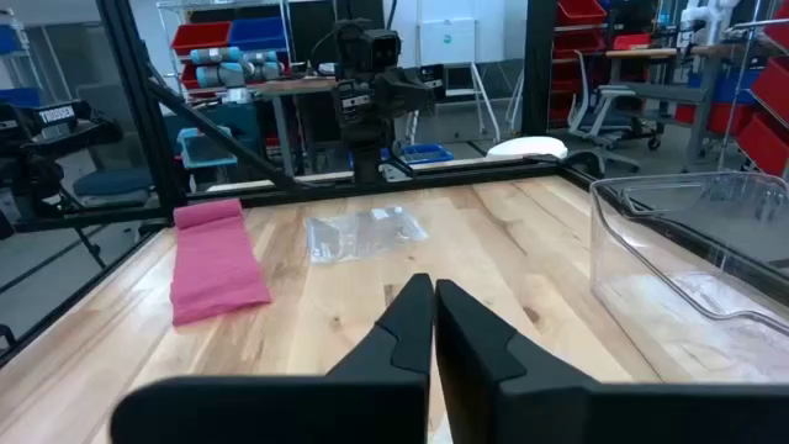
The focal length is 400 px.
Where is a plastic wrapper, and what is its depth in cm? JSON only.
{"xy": [354, 236], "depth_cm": 56.9}
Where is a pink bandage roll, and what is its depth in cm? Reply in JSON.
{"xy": [217, 285], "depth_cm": 46.0}
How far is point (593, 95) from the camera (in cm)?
335.6
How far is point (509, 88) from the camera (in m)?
4.521
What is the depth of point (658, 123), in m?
3.613
